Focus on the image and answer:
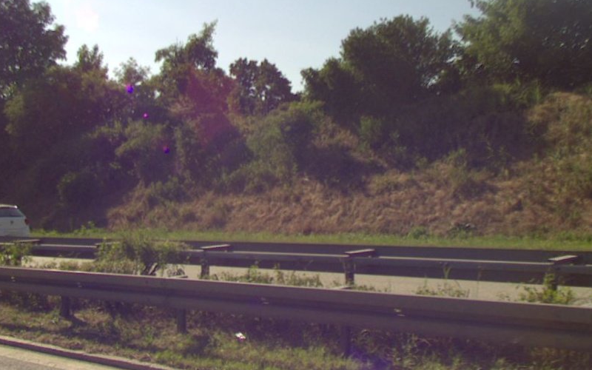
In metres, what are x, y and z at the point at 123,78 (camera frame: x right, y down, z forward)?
(-10.21, -6.10, 42.83)

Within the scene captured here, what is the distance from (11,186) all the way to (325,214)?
23.4 metres

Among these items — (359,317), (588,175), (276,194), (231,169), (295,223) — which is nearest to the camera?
(359,317)

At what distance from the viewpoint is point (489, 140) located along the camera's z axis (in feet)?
95.4

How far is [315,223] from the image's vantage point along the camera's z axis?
93.1 ft

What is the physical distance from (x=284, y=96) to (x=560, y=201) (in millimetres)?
19098

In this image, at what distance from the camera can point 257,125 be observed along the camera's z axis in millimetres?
36921

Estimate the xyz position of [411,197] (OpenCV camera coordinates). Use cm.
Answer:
(409, 48, 2747)

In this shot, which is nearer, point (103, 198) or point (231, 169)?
point (231, 169)

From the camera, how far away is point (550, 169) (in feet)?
85.6

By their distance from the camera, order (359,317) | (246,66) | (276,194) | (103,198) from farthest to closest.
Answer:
(246,66) > (103,198) > (276,194) > (359,317)

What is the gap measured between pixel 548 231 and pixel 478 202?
303 centimetres

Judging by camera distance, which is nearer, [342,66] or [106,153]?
[342,66]

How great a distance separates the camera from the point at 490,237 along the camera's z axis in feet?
79.0

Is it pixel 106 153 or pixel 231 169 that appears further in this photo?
pixel 106 153

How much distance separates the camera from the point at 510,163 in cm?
2729

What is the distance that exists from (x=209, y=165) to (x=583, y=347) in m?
29.9

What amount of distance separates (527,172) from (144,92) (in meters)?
23.6

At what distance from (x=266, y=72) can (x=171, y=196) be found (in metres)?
9.54

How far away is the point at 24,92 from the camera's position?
44341mm

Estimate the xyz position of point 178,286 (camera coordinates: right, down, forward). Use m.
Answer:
(-1.17, 0.97, 7.21)

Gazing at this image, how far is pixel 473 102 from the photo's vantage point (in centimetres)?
3079

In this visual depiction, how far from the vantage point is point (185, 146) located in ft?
117
